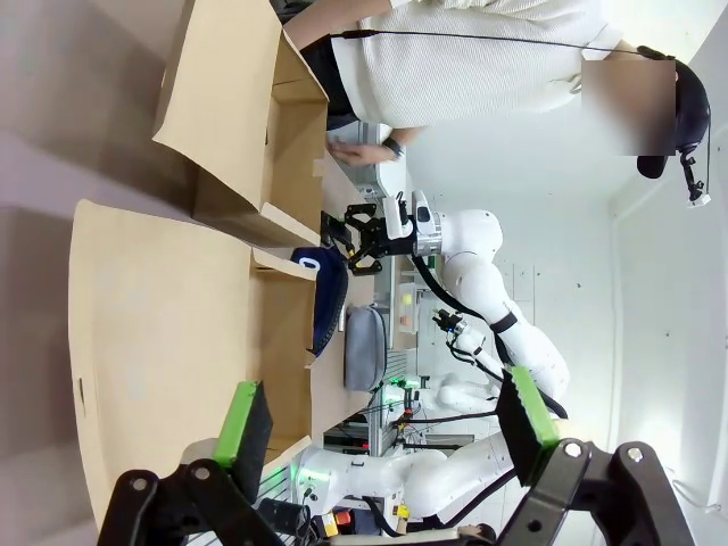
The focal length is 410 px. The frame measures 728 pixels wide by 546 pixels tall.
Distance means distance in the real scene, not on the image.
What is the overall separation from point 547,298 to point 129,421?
3562mm

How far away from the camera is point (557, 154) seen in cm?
276.0

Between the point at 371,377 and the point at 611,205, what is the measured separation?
3.37 m

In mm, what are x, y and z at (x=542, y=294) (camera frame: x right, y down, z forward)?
(1544, 130, 3351)

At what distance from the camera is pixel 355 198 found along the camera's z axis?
106.7cm

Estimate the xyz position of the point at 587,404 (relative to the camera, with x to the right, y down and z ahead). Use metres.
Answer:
(1.918, 1.074, 3.070)

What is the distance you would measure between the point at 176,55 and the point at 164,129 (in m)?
0.06

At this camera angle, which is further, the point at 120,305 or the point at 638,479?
the point at 120,305

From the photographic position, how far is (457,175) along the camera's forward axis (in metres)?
3.22

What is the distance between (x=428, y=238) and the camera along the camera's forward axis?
2.579 feet

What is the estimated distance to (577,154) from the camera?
2.71 m

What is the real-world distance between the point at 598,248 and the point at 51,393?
3.85m

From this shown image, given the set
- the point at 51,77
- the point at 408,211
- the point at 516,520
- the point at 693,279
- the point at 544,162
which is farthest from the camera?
the point at 544,162

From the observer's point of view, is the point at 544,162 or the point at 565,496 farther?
the point at 544,162

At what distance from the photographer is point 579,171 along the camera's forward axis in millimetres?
2928

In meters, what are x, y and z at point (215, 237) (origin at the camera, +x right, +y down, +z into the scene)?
(-0.127, -0.036, 0.337)

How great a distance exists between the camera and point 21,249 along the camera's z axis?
0.22 metres

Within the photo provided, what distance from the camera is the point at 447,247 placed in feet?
2.67

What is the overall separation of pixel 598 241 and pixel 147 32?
376.9 cm

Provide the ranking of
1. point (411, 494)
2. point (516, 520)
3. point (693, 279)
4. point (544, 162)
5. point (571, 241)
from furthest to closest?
point (571, 241)
point (544, 162)
point (693, 279)
point (411, 494)
point (516, 520)

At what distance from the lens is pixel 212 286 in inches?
13.14

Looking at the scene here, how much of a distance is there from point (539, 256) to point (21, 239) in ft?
12.00

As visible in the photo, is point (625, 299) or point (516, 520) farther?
point (625, 299)
